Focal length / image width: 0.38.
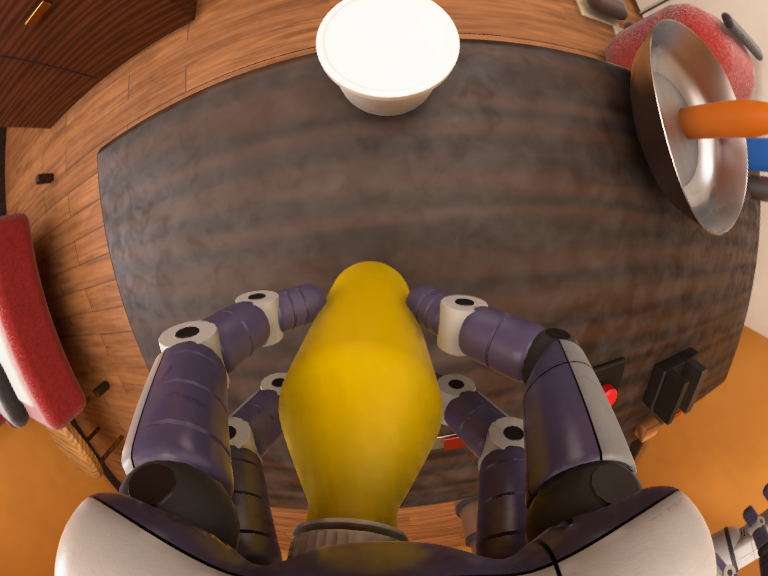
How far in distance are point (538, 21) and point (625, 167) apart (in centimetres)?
108.0

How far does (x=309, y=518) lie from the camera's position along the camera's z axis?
2.48 inches

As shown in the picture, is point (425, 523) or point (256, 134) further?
point (425, 523)

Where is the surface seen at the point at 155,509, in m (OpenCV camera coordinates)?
(-0.041, 0.040, 0.030)

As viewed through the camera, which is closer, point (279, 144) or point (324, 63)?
point (324, 63)

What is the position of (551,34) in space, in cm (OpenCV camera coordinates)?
(68.5, -103.7, 72.9)

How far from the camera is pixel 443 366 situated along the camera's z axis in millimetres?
342

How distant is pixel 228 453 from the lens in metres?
0.065

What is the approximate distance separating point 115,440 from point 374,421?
2.816 m

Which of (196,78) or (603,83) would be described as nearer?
(603,83)

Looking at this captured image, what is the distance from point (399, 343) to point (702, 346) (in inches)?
29.14

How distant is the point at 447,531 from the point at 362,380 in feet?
7.779

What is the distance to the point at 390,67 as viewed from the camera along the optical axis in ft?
0.586

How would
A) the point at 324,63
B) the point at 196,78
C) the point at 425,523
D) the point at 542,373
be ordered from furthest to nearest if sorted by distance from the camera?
the point at 425,523
the point at 196,78
the point at 324,63
the point at 542,373

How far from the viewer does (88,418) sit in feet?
4.502

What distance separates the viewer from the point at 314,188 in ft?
0.921

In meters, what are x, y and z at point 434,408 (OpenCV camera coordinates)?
(0.020, 0.047, 0.107)

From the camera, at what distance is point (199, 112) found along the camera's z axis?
0.249 meters

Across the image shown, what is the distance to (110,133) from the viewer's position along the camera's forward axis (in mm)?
812

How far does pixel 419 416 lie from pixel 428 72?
0.747 ft

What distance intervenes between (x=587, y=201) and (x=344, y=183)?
28.4cm

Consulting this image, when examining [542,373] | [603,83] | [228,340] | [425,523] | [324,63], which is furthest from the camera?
[425,523]

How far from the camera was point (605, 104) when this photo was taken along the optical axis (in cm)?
24.2
